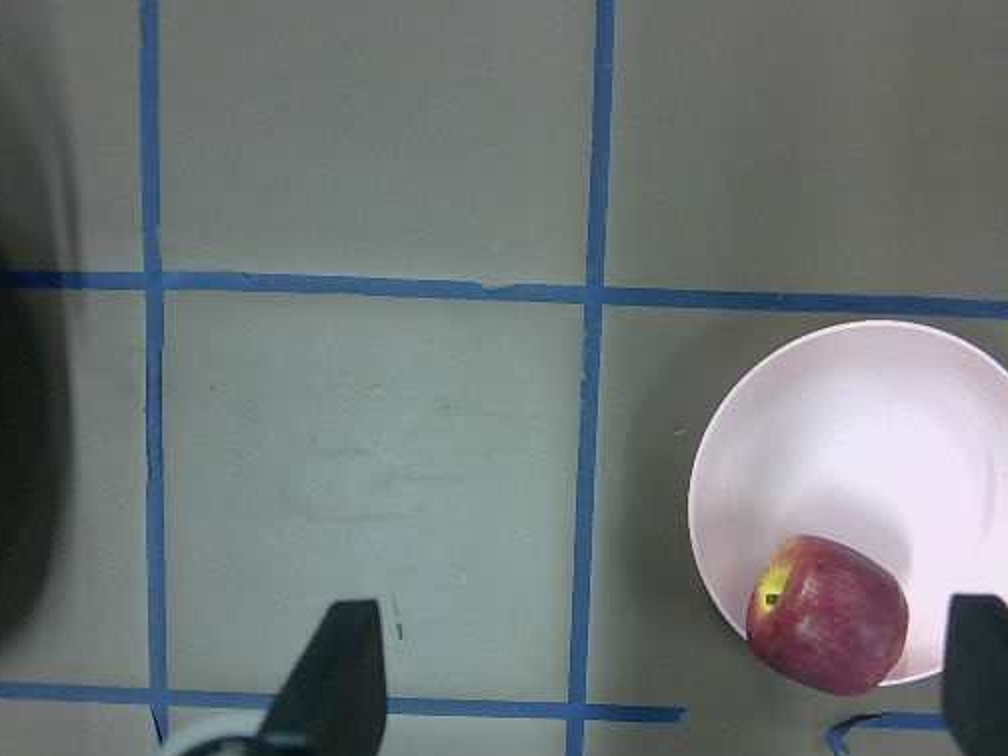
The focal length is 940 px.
Q: 40 mm of clearance, enough for the apple at (825, 609)?
[A] Yes [B] No
A: [B] No
Q: I need the actual distance from the apple at (825, 609) to the bowl at (883, 439), not the on-screen one.
[A] 76 mm [B] 160 mm [C] 110 mm
A: [C] 110 mm
